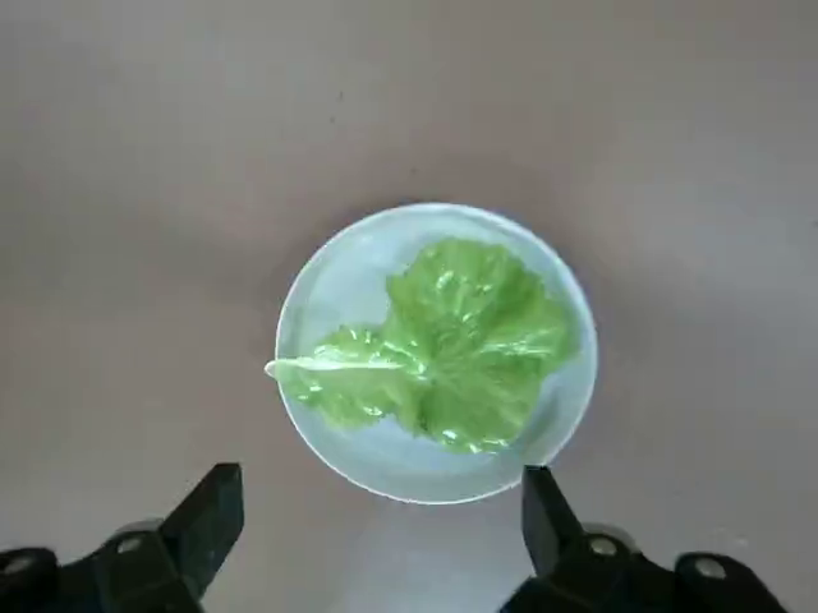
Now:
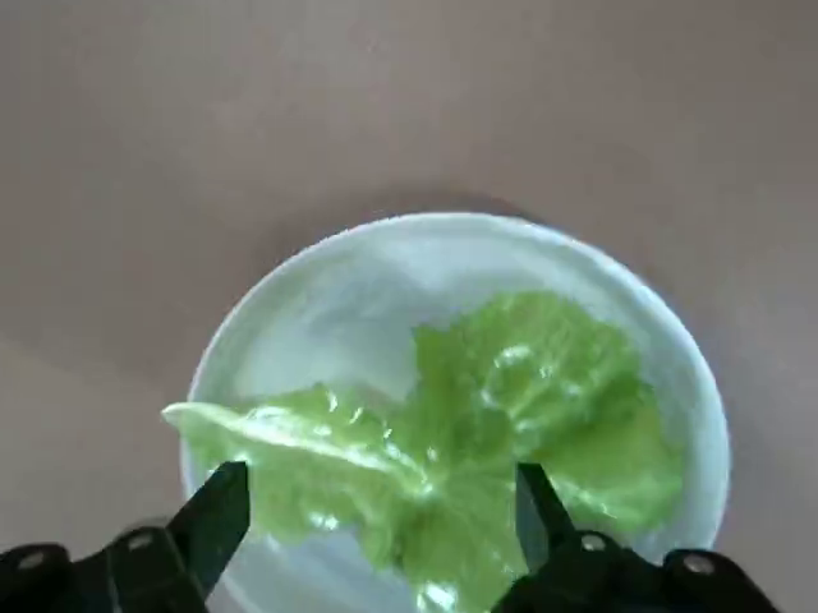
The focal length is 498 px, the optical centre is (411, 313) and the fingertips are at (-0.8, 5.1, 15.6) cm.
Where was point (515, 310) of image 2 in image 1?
[437, 254]
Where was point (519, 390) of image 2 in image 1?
[455, 297]
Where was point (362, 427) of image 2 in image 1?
[372, 343]
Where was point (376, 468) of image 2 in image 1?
[390, 367]
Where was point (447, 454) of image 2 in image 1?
[429, 346]
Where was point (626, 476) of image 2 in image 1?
[536, 329]
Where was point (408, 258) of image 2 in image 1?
[371, 241]
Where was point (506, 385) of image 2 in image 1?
[447, 296]
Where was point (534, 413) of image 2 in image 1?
[468, 307]
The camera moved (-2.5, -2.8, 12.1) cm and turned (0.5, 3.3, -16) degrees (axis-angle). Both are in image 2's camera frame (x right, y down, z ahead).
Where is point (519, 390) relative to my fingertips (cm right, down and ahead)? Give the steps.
In image 1: (455, 297)
Lens distortion: small
With the camera's turn undone = (455, 297) rotated by (-0.5, -3.3, 16) degrees = (429, 310)
Shift in x = 429 - 519 = -90 px
Pixels from centre = 429 - 411 = 18 px
Depth = (focal length * move right - pixels from centre * move ahead) / shift = (498 * (-2.5) - 18 * 12.1) / (-90) = (-1245 - 217.8) / (-90) = -1462.8 / (-90) = 16.3 cm
Right of the camera = (x - centre x) * depth / focal length = (519 - 411) * 16.3 / 498 = 3.5 cm
Down from the camera = (y - centre y) * depth / focal length = (390 - 313) * 16.3 / 498 = 2.5 cm
Offset = (right, down, depth) - fingertips = (3.5, 2.5, 16.3) - (-0.8, 5.1, 15.6) = (4.3, -2.6, 0.7) cm
Is that point where the fingertips would close? no
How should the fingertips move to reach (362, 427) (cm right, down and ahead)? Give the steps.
In image 1: (372, 343)
Lens distortion: small
With the camera's turn undone = (372, 343) rotated by (-0.5, -3.3, 16) degrees = (336, 332)
Shift in y = 332 - 427 = -95 px
Pixels from centre = 332 - 313 = 19 px
Depth = (focal length * move down - pixels from centre * move ahead) / shift = (498 * (-2.8) - 19 * 12.1) / (-95) = (-1394.4 - 229.9) / (-95) = -1624.3 / (-95) = 17.1 cm
Right of the camera = (x - centre x) * depth / focal length = (362 - 411) * 17.1 / 498 = -1.7 cm
Down from the camera = (y - centre y) * depth / focal length = (427 - 313) * 17.1 / 498 = 3.9 cm
Offset = (right, down, depth) - fingertips = (-1.7, 3.9, 17.1) - (-0.8, 5.1, 15.6) = (-0.9, -1.2, 1.5) cm
Is that point where the fingertips would close? no
